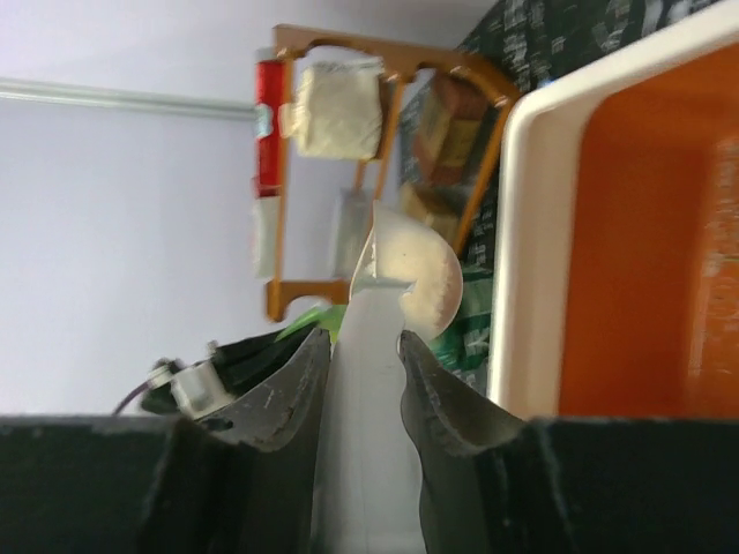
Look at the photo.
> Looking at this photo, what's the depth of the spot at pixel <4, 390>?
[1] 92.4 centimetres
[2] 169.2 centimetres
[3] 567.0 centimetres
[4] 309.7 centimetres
1
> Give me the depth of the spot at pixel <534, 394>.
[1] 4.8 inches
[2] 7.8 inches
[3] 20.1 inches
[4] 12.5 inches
4
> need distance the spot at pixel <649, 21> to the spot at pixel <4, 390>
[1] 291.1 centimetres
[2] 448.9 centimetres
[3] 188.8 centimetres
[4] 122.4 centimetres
4
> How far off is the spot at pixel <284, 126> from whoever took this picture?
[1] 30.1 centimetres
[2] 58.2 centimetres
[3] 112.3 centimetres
2
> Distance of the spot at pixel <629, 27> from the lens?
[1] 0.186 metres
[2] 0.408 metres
2
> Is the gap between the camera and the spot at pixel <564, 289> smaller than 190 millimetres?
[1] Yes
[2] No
2
